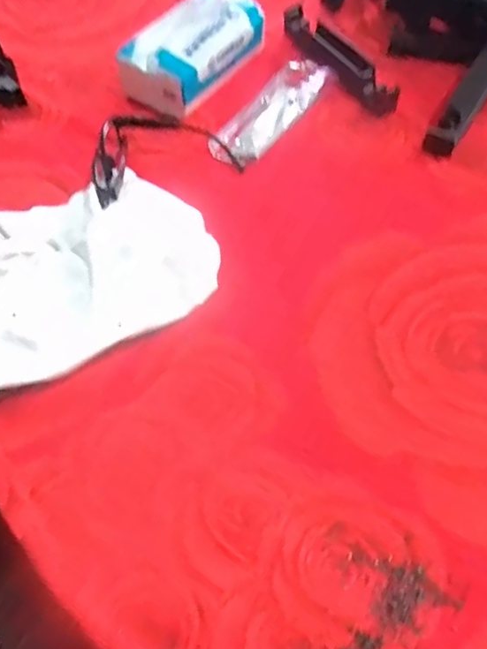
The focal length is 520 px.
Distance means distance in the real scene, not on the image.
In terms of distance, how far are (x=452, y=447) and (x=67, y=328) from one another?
0.288 meters

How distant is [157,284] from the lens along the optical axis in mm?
415

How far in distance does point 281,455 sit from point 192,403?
74mm

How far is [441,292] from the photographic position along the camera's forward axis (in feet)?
1.388

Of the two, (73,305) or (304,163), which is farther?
(304,163)

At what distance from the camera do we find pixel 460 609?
0.307 metres

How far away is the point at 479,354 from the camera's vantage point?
39.5 cm

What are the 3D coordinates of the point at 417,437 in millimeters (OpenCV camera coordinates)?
(121, 79, 366)

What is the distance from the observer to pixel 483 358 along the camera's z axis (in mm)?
393

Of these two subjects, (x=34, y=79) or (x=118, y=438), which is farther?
(x=34, y=79)

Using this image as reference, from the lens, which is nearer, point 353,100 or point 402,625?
point 402,625

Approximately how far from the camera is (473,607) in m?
0.307

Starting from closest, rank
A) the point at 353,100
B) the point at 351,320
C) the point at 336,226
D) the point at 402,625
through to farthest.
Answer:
1. the point at 402,625
2. the point at 351,320
3. the point at 336,226
4. the point at 353,100

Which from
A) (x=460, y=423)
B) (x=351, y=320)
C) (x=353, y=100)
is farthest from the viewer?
(x=353, y=100)

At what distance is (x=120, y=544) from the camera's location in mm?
334

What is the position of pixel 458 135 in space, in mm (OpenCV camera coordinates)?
(207, -183, 503)

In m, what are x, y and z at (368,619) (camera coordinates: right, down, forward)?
(0.073, 0.172, 0.308)

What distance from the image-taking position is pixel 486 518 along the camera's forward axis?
33.6 cm

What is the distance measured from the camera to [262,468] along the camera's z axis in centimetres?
35.7

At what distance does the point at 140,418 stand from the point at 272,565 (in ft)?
0.441

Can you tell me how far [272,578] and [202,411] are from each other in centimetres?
11.9

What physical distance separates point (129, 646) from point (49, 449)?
136mm

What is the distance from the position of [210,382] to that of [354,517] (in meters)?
0.136
